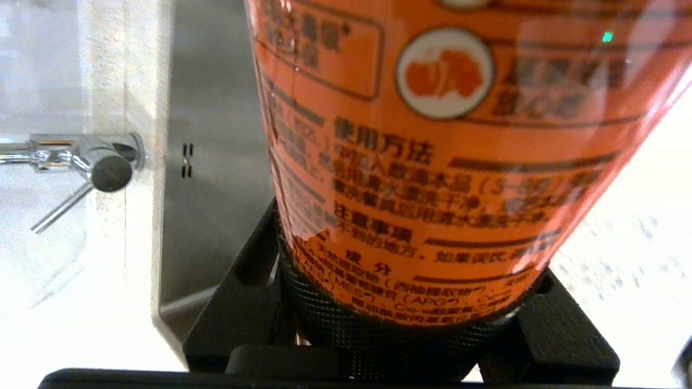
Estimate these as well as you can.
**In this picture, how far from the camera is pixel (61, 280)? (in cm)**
Roughly 51.1 cm from the viewpoint.

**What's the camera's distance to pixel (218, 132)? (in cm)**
Maybe 49.5 cm.

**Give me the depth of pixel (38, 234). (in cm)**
46.5 cm.

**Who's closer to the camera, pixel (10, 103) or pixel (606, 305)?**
Looks like pixel (606, 305).

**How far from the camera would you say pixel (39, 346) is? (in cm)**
Looks like 52.1 cm.

